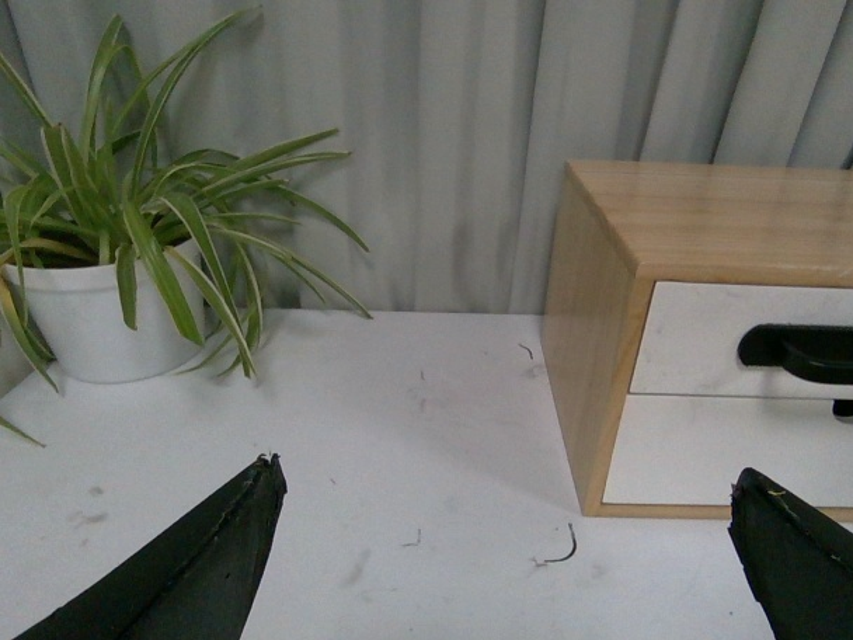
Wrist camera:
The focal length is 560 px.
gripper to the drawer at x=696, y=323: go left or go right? right
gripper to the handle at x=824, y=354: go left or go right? right
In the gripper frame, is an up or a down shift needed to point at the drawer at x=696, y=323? down
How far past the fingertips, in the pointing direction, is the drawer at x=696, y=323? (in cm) about 21.9 centimetres
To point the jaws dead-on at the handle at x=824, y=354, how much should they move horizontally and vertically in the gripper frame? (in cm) right: 21.5 centimetres, down: 10.0 centimetres
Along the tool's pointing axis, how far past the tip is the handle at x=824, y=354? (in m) about 0.205 metres
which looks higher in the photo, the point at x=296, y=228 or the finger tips the point at x=296, y=228
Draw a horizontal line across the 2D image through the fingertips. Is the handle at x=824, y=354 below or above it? above
